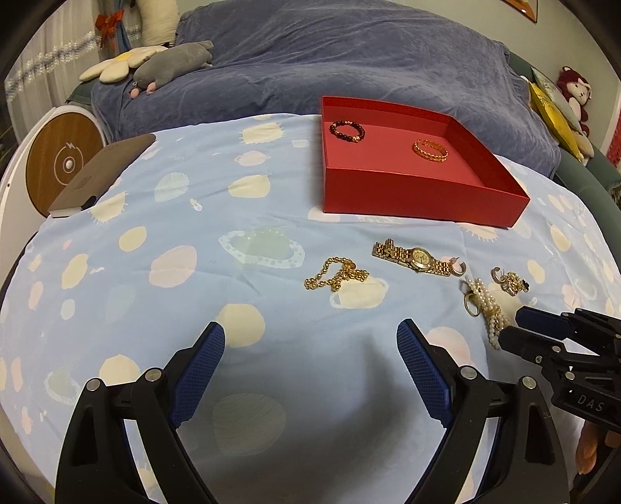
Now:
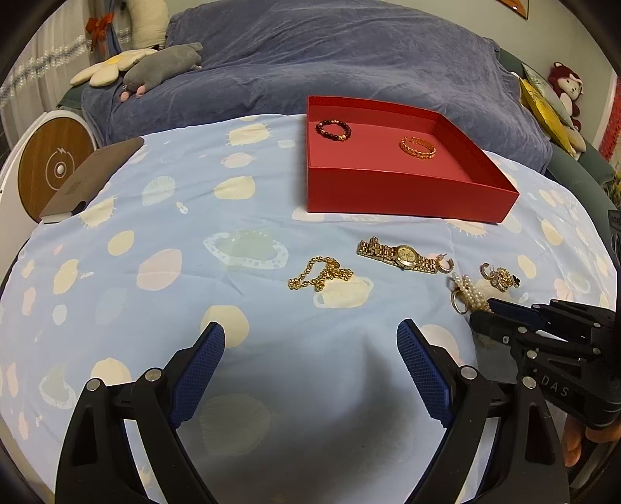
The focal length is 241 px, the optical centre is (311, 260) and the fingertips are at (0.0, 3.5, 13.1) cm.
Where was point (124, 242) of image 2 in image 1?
[136, 238]
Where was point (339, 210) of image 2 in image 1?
[355, 211]
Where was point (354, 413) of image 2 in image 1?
[360, 412]
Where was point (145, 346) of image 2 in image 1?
[155, 343]
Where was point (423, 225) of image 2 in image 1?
[436, 228]
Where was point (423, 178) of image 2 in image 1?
[436, 181]
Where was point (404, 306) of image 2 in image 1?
[418, 308]
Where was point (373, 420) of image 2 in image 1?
[380, 420]
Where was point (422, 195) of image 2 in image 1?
[436, 198]
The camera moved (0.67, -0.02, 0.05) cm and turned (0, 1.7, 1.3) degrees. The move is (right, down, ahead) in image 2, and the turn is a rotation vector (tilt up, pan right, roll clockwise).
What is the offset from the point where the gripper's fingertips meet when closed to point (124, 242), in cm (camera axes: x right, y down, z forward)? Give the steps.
Same point in image 1: (136, 238)
Lens distortion: too large to triangulate
Depth ~ 18.9 cm
Right of the camera ~ -19.0 cm
Down from the camera ~ -1.8 cm
From the fingertips = (right, down, depth) - fingertips = (-19.0, -1.8, 18.9) - (0.0, 3.5, 13.1) = (-19.0, -5.3, 5.8) cm
Between the fingers? no
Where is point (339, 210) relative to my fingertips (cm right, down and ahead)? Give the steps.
Same point in image 1: (355, 211)
Lens distortion: small
Without the rotation = (355, 211) rotated by (0, -1.7, -1.3) degrees = (347, 210)
Parallax in x = 347 - 339 = 8 px, too small to triangulate
Depth ~ 21.7 cm
Right of the camera = (x - centre x) * depth / focal length = (339 - 311) * 21.7 / 241 = 2.5 cm
Down from the camera = (y - centre y) * depth / focal length = (210 - 260) * 21.7 / 241 = -4.5 cm
From the fingertips = (right, down, depth) - fingertips = (2.5, -4.5, 21.7) - (0.0, 3.5, 13.1) = (2.5, -8.0, 8.6) cm
Between the fingers? no
